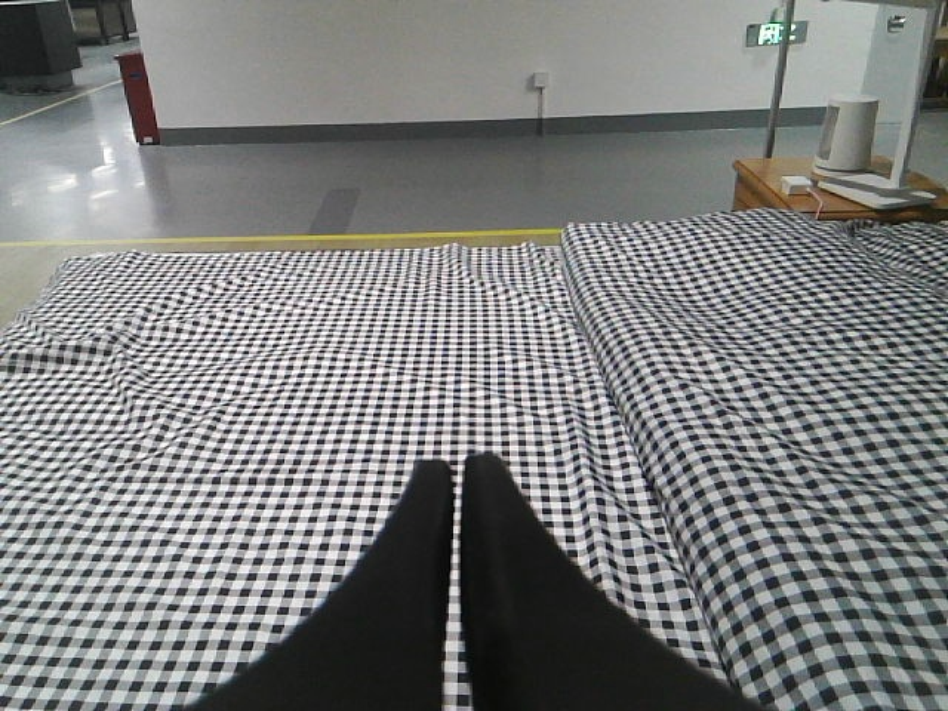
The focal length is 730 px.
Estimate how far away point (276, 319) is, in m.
1.227
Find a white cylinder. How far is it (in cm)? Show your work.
Location: (848, 126)
Opposite edges: (841, 169), (852, 95)
Apparent span = √((852 - 841)² + (169 - 95)²) = 75 px
Real span ≈ 17.8 cm
Distance from the camera = focal length × real span / apparent span = 730 × 17.8 / 75 = 173.3 cm
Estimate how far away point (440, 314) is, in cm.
121.5
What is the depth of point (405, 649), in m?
0.066
